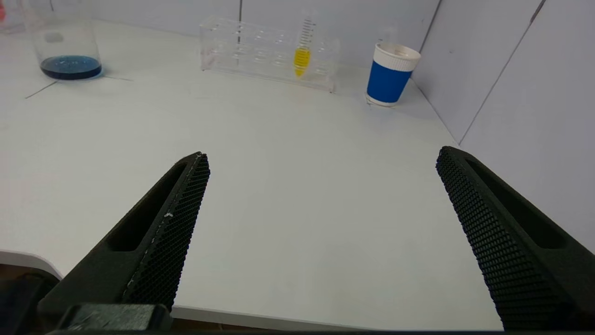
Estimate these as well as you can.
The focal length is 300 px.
Is point (63,190) farther from the camera than point (290,94), or is it the other way around?
A. point (63,190) B. point (290,94)
B
what depth is point (121,269) at
A. 0.9 cm B. 1.8 cm C. 6.9 cm D. 3.5 cm
C
I want to know how far point (173,136) is from the camera.
A. 11.7 cm B. 20.5 cm C. 35.8 cm D. 6.7 cm
C
What's the straight distance from point (290,94) over to point (121,269)?
A. 70.2 cm B. 46.2 cm
B
Point (547,168): more than 61 cm from the lens or not?
A. No B. Yes
A
